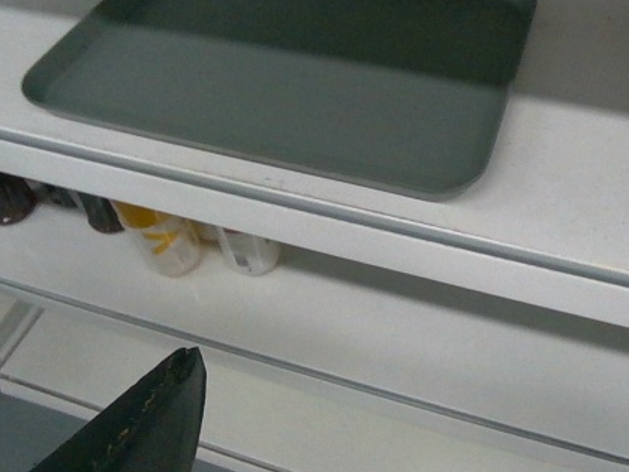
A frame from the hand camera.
The photo places the surface at <147, 408> at a depth of 8.5 cm.
Looking through the camera, the surface at <619, 113> is about 39.1 cm away.
Seen from the camera, the surface at <414, 90> lies at a depth of 42.2 cm.
Of the two, the surface at <611, 432> and the surface at <271, 197>, the one nearest the camera is the surface at <271, 197>.
The surface at <515, 198> lies at roughly 35.4 cm from the camera.
